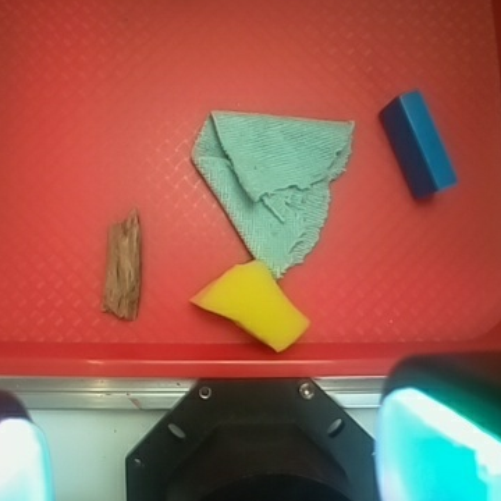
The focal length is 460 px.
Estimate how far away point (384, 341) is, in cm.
28.1
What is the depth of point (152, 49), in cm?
29.0
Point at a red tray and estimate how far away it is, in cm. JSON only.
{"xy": [45, 88], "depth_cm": 28.7}
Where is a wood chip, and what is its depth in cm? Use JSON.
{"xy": [124, 267], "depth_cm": 27.0}
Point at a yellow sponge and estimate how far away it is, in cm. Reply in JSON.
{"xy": [253, 306], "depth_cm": 25.3}
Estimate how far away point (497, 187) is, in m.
0.288
